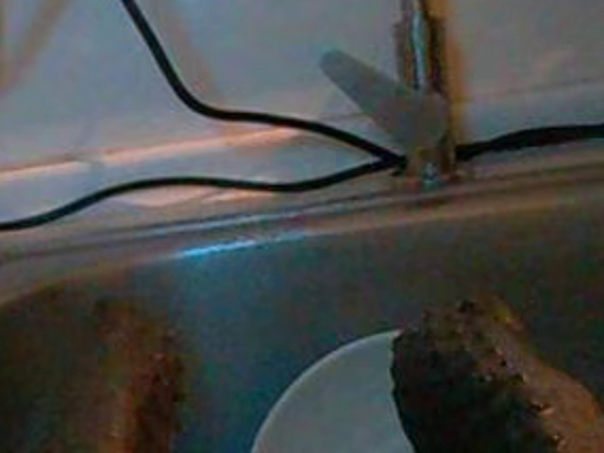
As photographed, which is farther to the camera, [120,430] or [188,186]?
[188,186]

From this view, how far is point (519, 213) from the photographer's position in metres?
0.459

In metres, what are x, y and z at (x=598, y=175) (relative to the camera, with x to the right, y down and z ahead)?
(0.156, -0.026, 0.464)

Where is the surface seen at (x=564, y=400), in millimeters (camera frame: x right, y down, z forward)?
(23, 16, 77)

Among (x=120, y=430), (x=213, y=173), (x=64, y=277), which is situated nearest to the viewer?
(x=120, y=430)

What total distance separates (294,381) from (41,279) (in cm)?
14.9

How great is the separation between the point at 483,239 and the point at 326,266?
85 mm

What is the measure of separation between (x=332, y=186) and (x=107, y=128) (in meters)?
0.150

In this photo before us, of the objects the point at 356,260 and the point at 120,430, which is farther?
the point at 356,260

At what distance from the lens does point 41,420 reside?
7.1 centimetres

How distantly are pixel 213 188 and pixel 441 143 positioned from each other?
0.146m

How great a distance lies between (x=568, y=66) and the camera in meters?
0.532

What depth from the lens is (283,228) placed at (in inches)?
18.50

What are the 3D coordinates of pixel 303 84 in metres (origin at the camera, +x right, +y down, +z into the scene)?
(-0.001, -0.086, 0.523)

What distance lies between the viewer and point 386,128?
471 millimetres

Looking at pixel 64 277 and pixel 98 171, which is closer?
pixel 64 277

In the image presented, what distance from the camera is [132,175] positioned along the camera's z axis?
1.786 ft

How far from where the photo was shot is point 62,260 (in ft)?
1.507

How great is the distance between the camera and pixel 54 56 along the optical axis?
524mm

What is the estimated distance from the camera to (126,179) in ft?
1.786

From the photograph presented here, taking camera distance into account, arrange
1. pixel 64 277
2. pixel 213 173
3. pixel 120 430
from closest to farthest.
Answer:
1. pixel 120 430
2. pixel 64 277
3. pixel 213 173

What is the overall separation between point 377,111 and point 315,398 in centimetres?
15.6

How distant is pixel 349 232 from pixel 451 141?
0.253 feet
